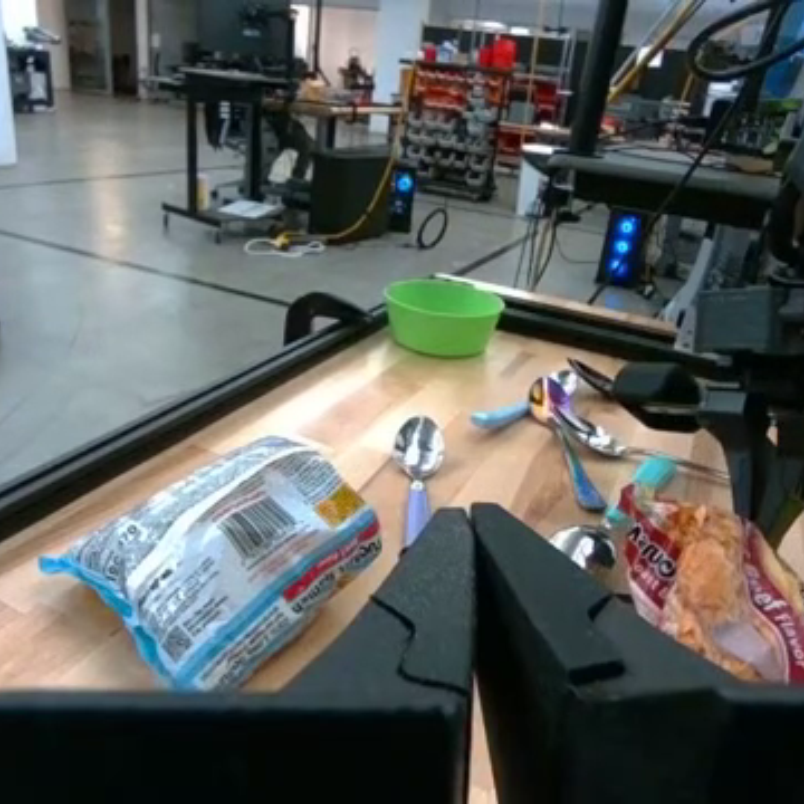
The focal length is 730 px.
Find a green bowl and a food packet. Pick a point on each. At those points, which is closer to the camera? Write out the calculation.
Green bowl: at (443, 313), depth ≈ 69.4 cm
Food packet: at (224, 559), depth ≈ 30.1 cm
Compare the depths: 30.1 < 69.4
Answer: food packet
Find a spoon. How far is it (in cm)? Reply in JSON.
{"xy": [418, 436], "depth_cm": 50.4}
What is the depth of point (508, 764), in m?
0.080
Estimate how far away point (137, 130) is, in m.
5.890
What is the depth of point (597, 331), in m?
0.786
